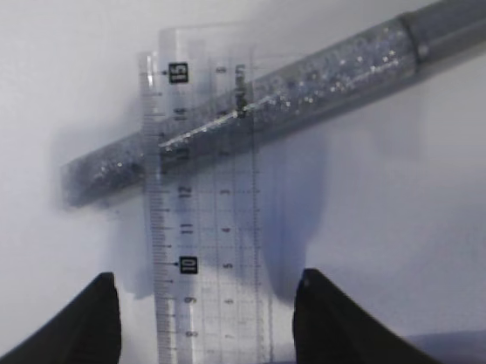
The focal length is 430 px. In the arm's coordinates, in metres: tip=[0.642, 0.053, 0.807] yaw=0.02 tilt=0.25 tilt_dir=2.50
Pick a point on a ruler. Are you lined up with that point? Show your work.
Ruler: pixel (202, 227)
Spot straight below the gripper: (204, 282)
Error right in the picture ≈ -0.001 m
Error up in the picture ≈ 0.018 m
Picture right, in the arm's axes = (cos(yaw), sin(yaw)) = (cos(0.02), sin(0.02)) = (1.000, 0.020)
Picture up, in the arm's axes = (-sin(yaw), cos(yaw)) = (-0.020, 1.000)
Move = error right × picture right + error up × picture up = -0.001 × (1.000, 0.020) + 0.018 × (-0.020, 1.000) = (-0.001, 0.018) m
Target = tip + move = (0.642, 0.053) + (-0.001, 0.018) = (0.641, 0.071) m
Distance to move = √((-0.001)² + 0.018²) = 0.018 m
Lined up (within 0.02 m)? 0.018 < 0.02, so yes
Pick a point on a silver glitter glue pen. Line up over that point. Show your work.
Silver glitter glue pen: pixel (294, 87)
Spot straight below the gripper: (204, 282)
Error right in the picture ≈ 0.021 m
Error up in the picture ≈ 0.054 m
Picture right, in the arm's axes = (cos(yaw), sin(yaw)) = (cos(0.02), sin(0.02)) = (1.000, 0.020)
Picture up, in the arm's axes = (-sin(yaw), cos(yaw)) = (-0.020, 1.000)
Move = error right × picture right + error up × picture up = 0.021 × (1.000, 0.020) + 0.054 × (-0.020, 1.000) = (0.020, 0.054) m
Target = tip + move = (0.642, 0.053) + (0.020, 0.054) = (0.662, 0.107) m
Distance to move = √(0.020² + 0.054²) = 0.058 m
Lined up to begin with (within 0.02 m)? 0.058 ≥ 0.02, so no
